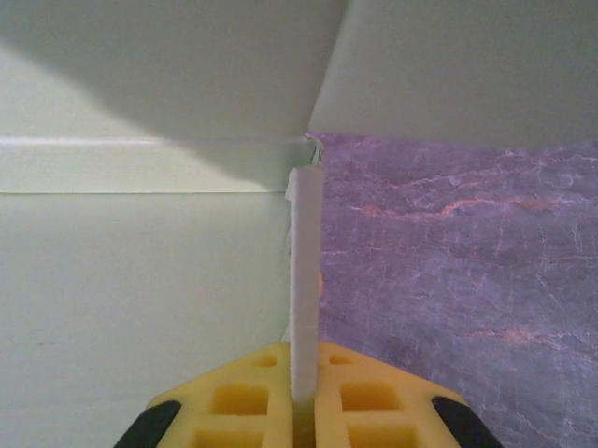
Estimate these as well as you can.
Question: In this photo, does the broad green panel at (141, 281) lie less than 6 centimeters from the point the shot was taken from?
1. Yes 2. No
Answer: 2.

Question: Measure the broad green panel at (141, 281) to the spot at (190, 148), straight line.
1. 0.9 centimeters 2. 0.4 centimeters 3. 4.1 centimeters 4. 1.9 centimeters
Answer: 3.

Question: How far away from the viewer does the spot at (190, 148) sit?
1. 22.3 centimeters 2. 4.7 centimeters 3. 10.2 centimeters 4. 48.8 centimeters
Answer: 3.

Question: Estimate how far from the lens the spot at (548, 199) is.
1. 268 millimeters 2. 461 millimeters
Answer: 1.

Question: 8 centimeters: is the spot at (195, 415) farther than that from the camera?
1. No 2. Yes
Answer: 1.

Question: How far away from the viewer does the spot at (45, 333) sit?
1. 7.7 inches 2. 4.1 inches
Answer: 2.

